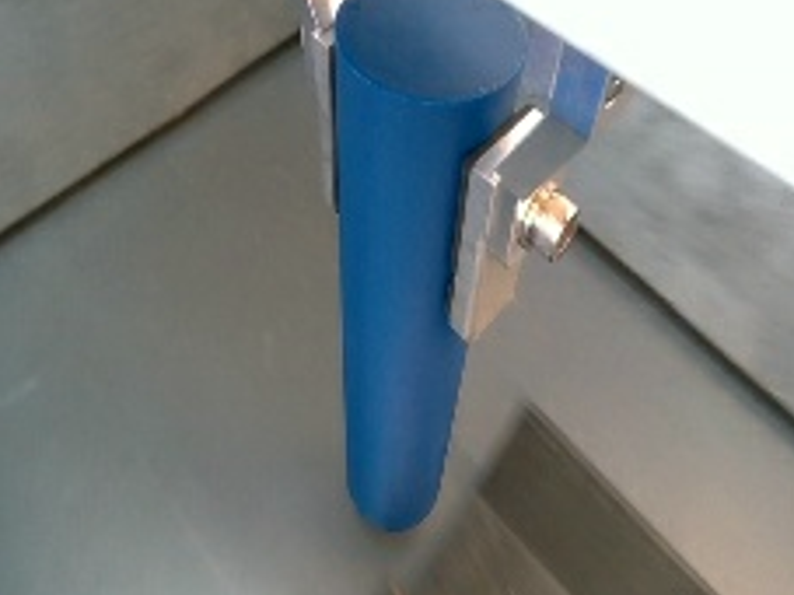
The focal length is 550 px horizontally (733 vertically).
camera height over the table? roughly 24 cm
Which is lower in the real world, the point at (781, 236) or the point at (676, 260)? the point at (676, 260)
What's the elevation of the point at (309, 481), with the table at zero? roughly 0 cm
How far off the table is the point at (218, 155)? roughly 0 cm
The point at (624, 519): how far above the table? roughly 3 cm
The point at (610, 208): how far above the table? roughly 2 cm
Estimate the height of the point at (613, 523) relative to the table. roughly 3 cm
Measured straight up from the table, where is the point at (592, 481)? roughly 4 cm
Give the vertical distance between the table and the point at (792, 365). roughly 2 cm
